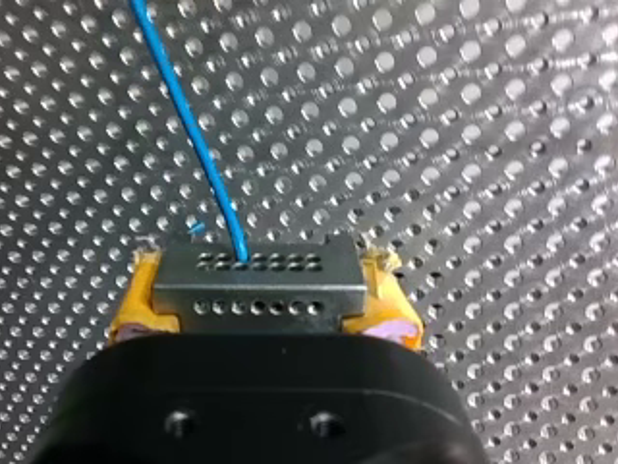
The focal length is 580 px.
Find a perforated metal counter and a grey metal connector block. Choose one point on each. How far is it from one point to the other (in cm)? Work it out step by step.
Perforated metal counter: at (524, 145), depth ≈ 29.1 cm
Grey metal connector block: at (255, 290), depth ≈ 11.6 cm
Gap in the image plane ≈ 14.5 cm
Depth gap = 29.1 − 11.6 = 17.5 cm
Straight-line distance = √(gap in the image plane² + depth gap²) = √(14.5² + 17.5²) = 22.7 cm
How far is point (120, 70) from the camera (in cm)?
33.5
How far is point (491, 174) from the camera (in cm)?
29.9
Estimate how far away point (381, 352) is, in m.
0.089
